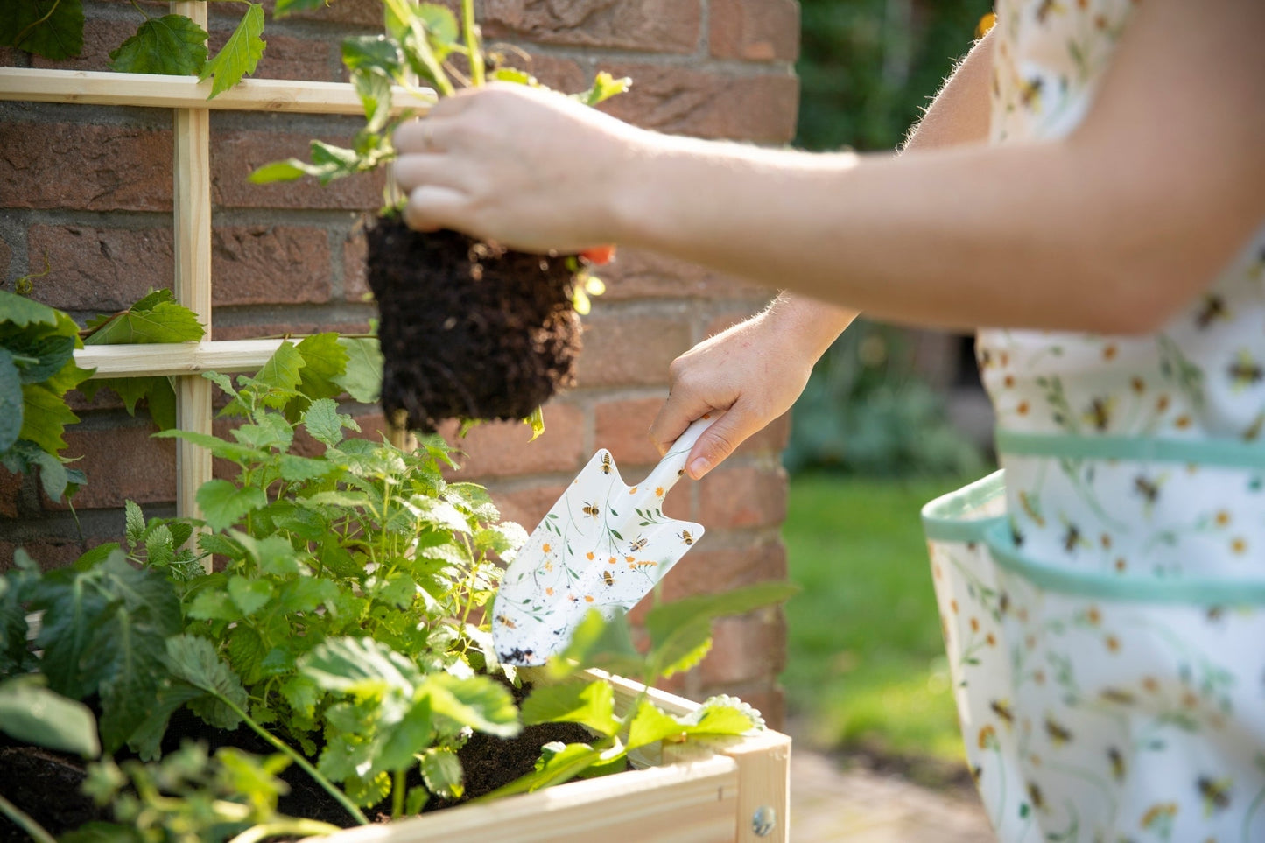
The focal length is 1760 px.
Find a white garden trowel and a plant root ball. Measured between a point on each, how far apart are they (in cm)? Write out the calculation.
White garden trowel: at (591, 555), depth ≈ 107.7 cm
Plant root ball: at (469, 326), depth ≈ 89.1 cm
Offset across the image ≈ 14.2 cm
Depth offset = 107.7 - 89.1 = 18.6 cm
Distance = √(offset across the image² + depth offset²) = √(14.2² + 18.6²) = 23.4 cm
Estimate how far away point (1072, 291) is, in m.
0.803
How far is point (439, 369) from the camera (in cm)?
88.8
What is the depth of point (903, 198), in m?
0.811
